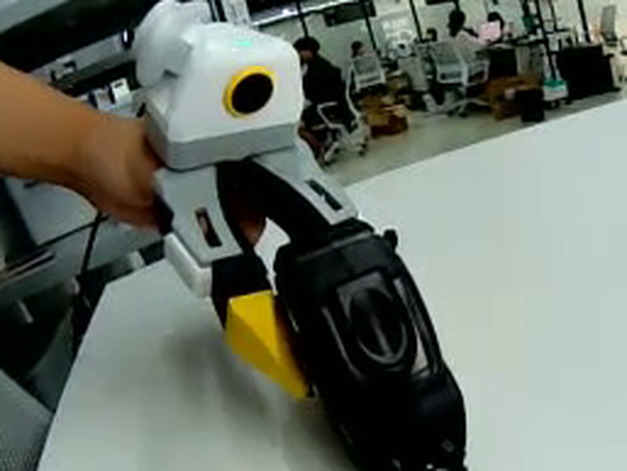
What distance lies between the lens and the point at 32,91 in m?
0.296

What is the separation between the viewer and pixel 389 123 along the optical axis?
5025 mm

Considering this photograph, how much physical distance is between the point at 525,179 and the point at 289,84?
292 mm

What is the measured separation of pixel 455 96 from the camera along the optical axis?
5244 mm

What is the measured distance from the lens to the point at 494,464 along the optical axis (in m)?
0.166

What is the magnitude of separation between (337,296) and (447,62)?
5.551m

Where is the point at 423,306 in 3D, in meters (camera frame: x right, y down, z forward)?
(0.038, 0.024, 0.173)

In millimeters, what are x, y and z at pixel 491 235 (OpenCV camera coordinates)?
(128, -1, 358)

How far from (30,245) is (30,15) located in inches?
25.17

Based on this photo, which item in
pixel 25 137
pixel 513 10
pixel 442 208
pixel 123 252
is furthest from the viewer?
pixel 513 10

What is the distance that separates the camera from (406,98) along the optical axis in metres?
5.546

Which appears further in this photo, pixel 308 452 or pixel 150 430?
pixel 150 430

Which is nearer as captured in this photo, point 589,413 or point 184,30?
point 589,413

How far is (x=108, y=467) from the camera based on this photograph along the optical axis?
0.237 meters

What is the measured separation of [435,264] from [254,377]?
0.145 metres

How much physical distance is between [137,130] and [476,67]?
544.9 cm

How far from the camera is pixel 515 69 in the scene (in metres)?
4.863

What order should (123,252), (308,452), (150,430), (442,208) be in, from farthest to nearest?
(123,252)
(442,208)
(150,430)
(308,452)

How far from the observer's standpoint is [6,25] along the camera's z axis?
0.853m

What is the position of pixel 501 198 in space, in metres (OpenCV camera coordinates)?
(0.162, -0.033, 0.427)

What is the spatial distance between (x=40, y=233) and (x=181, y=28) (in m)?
1.205

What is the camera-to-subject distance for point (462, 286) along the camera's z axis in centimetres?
30.2

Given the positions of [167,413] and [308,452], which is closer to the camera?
[308,452]
